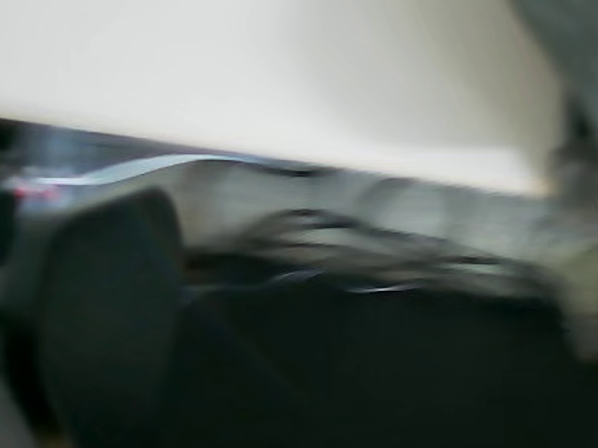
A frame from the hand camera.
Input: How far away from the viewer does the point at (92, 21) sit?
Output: 188 mm.
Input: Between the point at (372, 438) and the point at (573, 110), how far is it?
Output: 445 mm.
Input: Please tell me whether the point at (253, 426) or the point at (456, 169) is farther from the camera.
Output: The point at (253, 426).
